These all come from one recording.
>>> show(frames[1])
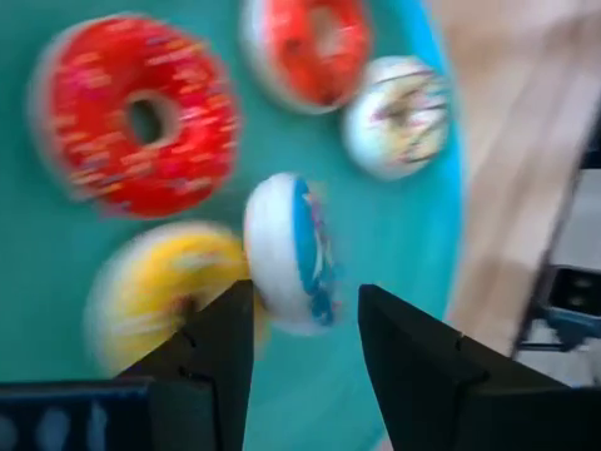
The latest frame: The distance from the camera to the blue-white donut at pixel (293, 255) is 92mm.
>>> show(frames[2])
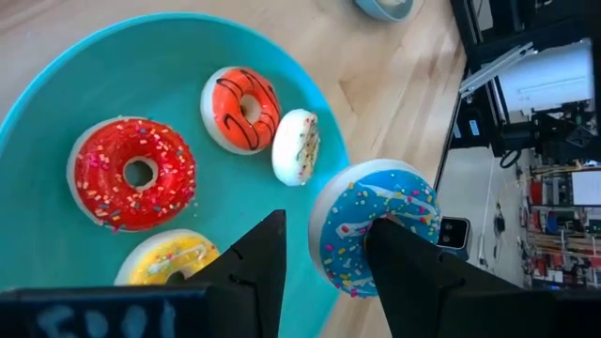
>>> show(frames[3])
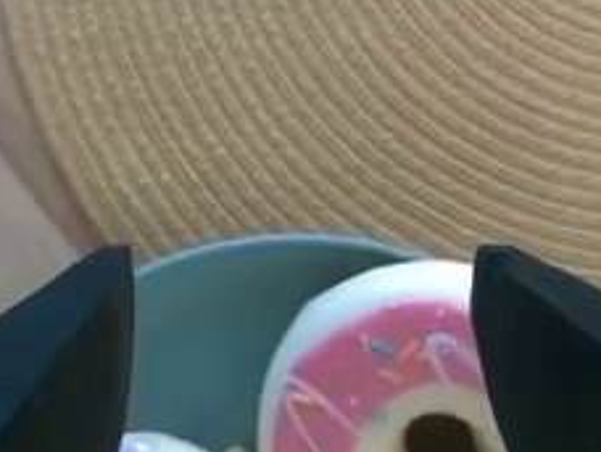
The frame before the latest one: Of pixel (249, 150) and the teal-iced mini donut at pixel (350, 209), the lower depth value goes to the teal-iced mini donut at pixel (350, 209).
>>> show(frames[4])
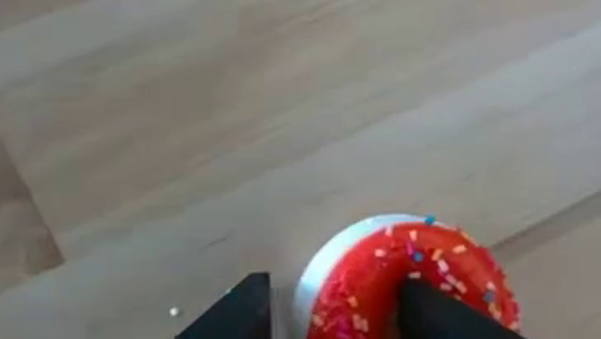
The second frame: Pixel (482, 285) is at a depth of 60mm.
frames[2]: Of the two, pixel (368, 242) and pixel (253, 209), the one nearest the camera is pixel (368, 242).
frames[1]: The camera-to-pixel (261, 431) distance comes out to 127mm.
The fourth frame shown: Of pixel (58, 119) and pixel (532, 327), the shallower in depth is pixel (58, 119).
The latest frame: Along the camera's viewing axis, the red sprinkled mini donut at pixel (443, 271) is 90mm out.
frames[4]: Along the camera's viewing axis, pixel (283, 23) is 102mm out.
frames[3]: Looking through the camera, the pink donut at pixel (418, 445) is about 195mm away.
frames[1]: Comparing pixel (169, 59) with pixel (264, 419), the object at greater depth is pixel (264, 419).
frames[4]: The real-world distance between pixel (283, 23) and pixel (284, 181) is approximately 29mm.
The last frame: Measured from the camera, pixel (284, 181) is 102mm away.
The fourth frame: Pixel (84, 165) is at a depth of 95mm.
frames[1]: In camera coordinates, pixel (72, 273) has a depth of 91mm.
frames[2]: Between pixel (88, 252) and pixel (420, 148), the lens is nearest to pixel (88, 252).
